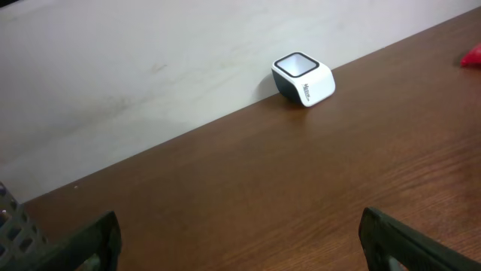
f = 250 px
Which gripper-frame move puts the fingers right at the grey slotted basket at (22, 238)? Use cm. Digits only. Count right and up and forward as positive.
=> [-28.3, -18.5, 15.2]
